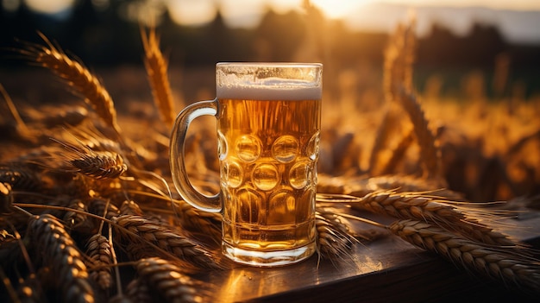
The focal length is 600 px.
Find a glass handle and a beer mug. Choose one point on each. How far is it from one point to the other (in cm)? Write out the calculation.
Glass handle: pixel (181, 160), depth ≈ 48.8 cm
Beer mug: pixel (260, 160), depth ≈ 45.3 cm
Difference across the image ≈ 6.5 cm
Depth difference = 48.8 − 45.3 = 3.5 cm
Total distance = √(difference across the image² + depth difference²) = √(6.5² + 3.5²) = 7.4 cm
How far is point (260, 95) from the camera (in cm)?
44.2
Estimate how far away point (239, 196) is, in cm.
47.0
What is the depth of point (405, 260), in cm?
48.2
